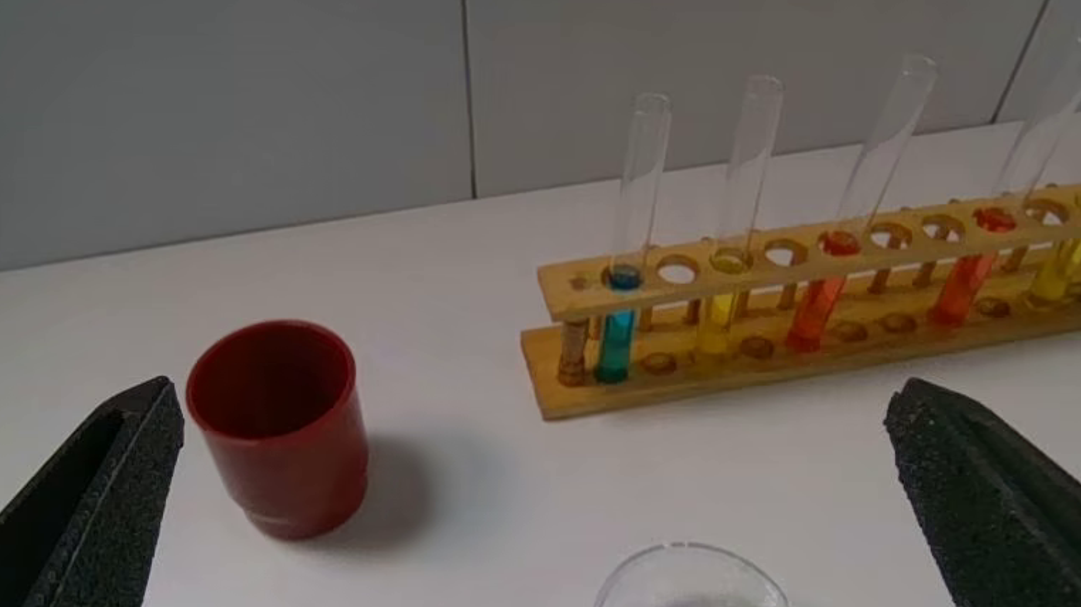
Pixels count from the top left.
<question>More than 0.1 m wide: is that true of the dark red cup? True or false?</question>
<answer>false</answer>
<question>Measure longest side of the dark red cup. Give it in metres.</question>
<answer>~0.111 m</answer>
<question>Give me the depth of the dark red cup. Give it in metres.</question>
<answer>~0.484 m</answer>
